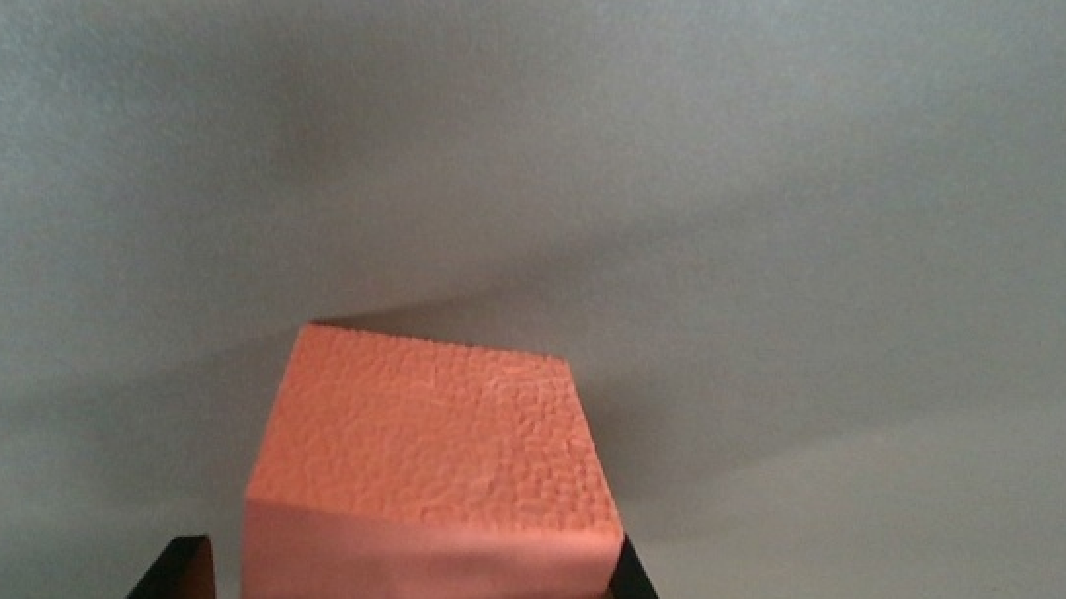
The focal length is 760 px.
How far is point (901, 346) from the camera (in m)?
0.170
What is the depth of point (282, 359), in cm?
17.2
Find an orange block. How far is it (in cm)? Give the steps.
Position in the image: (432, 523)
Endpoints: (244, 534), (616, 557)
Span in pixels = sqrt((616 - 244)**2 + (557 - 534)**2) = 373 px
True span ~ 5.9 cm
Depth = focal length * true span / span in pixels = 760 * 5.9 / 373 = 12.0 cm
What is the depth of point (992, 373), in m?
0.173
